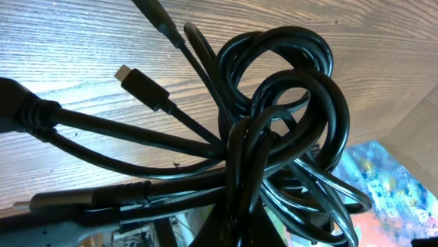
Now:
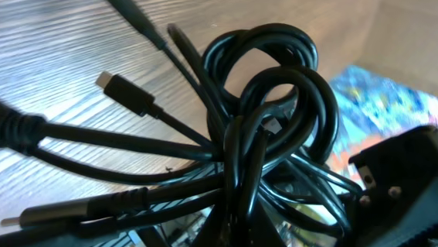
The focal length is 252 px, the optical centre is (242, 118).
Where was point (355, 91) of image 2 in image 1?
[368, 165]
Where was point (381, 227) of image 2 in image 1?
out of view
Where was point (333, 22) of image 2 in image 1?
[381, 100]
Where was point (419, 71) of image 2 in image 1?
[435, 172]
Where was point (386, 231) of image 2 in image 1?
moved
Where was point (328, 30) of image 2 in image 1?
[374, 104]
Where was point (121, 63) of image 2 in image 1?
hidden
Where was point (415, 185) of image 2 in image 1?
out of view
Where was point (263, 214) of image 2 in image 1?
on the gripper
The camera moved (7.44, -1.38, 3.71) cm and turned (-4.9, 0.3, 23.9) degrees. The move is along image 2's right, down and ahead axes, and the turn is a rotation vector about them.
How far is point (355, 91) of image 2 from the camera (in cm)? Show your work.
Match in image 1: (368, 165)
Lens distortion: small
With the camera's turn undone = (368, 165) rotated by (4.9, -0.3, -23.9) degrees = (370, 89)
Parallax in x = 370 - 355 = 15 px
Pixels from centre = 370 - 242 = 128 px
Depth = (focal length · move right - pixels from centre · move ahead) / parallax = (252 · 7.44 - 128 · 3.71) / 15 = (1874.88 - 474.88) / 15 = 1400 / 15 = 93.3 cm
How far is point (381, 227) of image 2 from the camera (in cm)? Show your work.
Match in image 1: out of view, so can't triangulate
Estimated depth ≈ 12.3 cm
